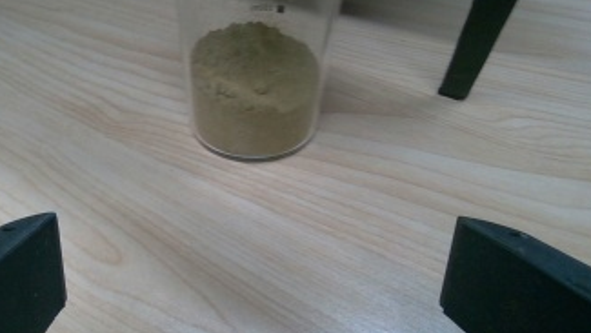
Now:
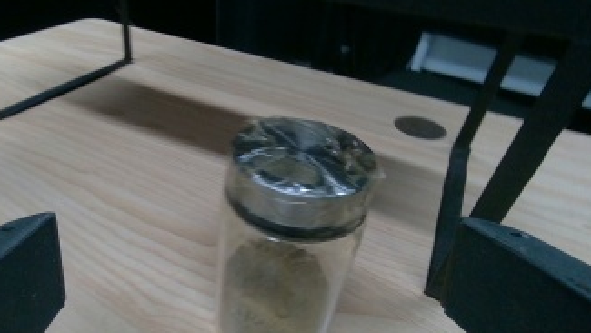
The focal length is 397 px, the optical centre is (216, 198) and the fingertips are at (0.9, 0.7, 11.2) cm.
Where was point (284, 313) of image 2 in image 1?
[262, 89]
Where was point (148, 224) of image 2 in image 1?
[123, 50]
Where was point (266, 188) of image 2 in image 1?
out of view
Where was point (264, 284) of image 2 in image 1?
[239, 63]
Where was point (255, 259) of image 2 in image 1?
[224, 39]
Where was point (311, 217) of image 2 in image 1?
out of view
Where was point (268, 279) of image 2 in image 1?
[243, 57]
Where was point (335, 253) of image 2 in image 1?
[321, 25]
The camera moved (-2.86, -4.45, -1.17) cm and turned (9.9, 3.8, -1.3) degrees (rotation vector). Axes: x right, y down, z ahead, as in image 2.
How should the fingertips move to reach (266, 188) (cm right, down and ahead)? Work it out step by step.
Match in image 1: out of view, so can't triangulate
Depth by eye ≈ 16.6 cm
Right of the camera = (x − centre x) × depth ÷ focal length = (266 − 216) × 16.6 ÷ 397 = 2.1 cm
Down from the camera = (y − centre y) × depth ÷ focal length = (188 − 198) × 16.6 ÷ 397 = -0.4 cm
From the fingertips = (right, down, depth) − fingertips = (2.1, -0.4, 16.6) − (0.9, 0.7, 11.2) = (1.2, -1.1, 5.4) cm
Would closing now pinch that exact spot? no
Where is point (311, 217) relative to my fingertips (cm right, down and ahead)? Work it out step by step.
Match in image 1: out of view, so can't triangulate
Depth by eye ≈ 17.0 cm
Right of the camera = (x − centre x) × depth ÷ focal length = (311 − 216) × 17.0 ÷ 397 = 4.1 cm
Down from the camera = (y − centre y) × depth ÷ focal length = (217 − 198) × 17.0 ÷ 397 = 0.8 cm
From the fingertips = (right, down, depth) − fingertips = (4.1, 0.8, 17.0) − (0.9, 0.7, 11.2) = (3.2, 0.1, 5.8) cm
Would closing now pinch that exact spot? no
